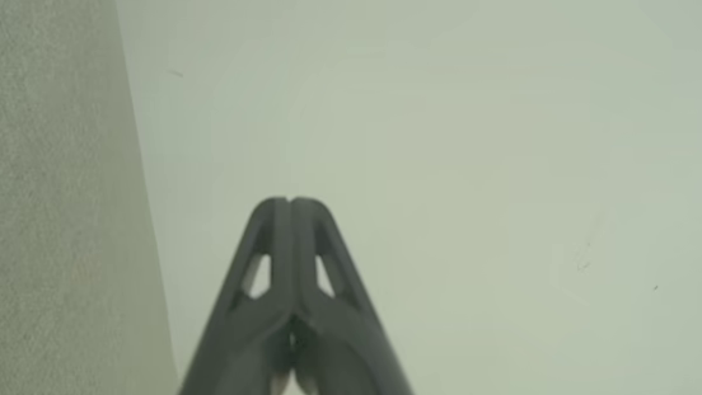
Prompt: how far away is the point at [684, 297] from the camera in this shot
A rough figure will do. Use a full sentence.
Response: The range from the camera to the point at [684, 297] is 34 inches.

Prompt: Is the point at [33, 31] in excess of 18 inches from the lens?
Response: no

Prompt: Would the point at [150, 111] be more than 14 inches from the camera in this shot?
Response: yes

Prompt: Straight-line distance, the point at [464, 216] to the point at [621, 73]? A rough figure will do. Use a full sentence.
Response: The direct distance between the point at [464, 216] and the point at [621, 73] works out to 9 inches.

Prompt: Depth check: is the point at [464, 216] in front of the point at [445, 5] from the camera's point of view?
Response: no

